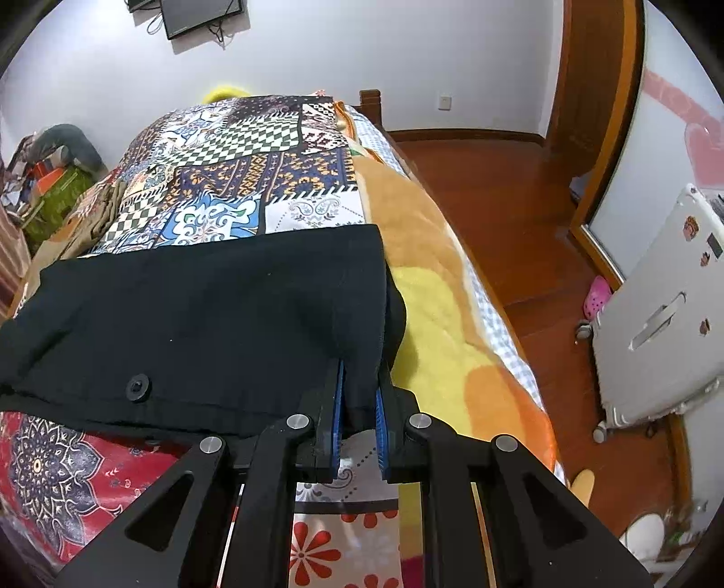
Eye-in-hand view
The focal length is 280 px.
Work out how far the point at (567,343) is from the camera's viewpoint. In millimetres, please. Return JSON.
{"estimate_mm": 714}
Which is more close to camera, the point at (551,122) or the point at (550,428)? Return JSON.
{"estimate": "point at (550,428)"}
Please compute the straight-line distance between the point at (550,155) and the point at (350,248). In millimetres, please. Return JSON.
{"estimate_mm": 2124}
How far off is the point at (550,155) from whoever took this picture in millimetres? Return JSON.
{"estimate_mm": 1437}
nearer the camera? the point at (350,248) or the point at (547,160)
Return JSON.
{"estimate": "point at (350,248)"}
